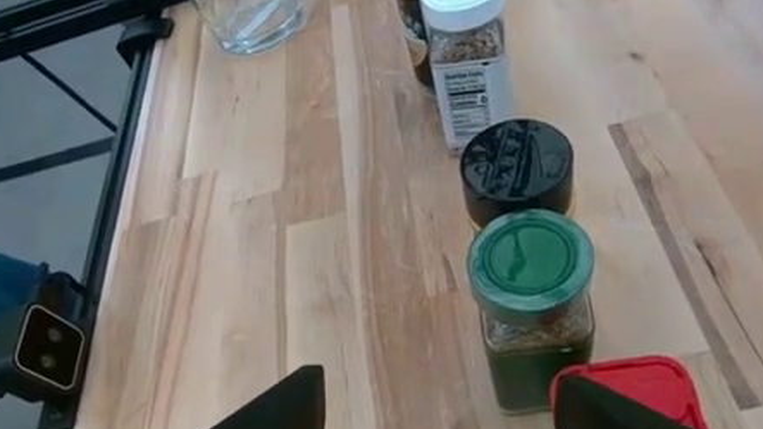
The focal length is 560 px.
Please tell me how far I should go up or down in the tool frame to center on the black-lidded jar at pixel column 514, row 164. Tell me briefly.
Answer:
You'd move 0.028 m up.
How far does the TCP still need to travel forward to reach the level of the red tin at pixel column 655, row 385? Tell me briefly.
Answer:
It's 0.074 m.
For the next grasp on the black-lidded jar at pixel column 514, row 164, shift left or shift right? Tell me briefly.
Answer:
Right, I think.
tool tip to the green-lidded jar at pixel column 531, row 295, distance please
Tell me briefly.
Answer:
approx 0.094 m
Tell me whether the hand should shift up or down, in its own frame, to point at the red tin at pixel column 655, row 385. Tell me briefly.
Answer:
It's down in the gripper's frame.
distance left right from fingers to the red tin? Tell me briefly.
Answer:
Close to 0.080 m to the right.
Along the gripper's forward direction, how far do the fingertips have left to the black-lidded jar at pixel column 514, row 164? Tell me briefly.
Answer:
That'd be 0.128 m.
